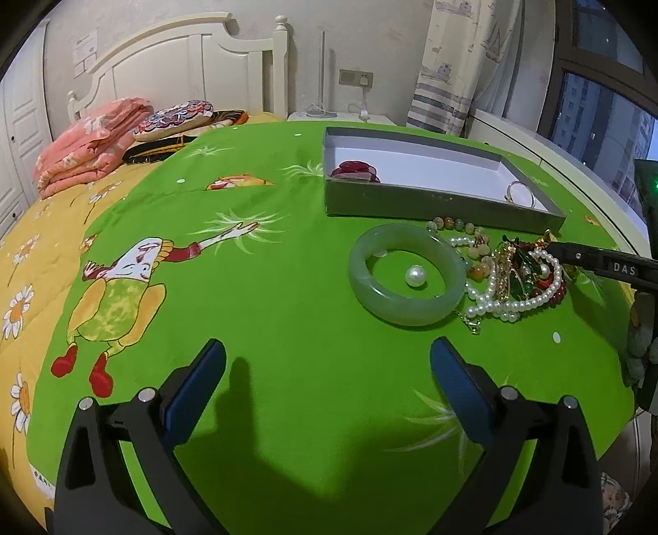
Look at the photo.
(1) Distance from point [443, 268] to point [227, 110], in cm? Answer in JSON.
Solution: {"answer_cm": 126.8}
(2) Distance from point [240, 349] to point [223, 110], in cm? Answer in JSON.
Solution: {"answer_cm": 128.9}
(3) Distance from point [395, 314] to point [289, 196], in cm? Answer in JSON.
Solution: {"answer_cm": 15.0}
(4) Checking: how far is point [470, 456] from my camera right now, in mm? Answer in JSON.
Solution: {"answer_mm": 86}
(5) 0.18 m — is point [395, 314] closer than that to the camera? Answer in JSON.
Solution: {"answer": true}
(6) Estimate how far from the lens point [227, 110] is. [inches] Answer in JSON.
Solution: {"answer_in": 38.9}
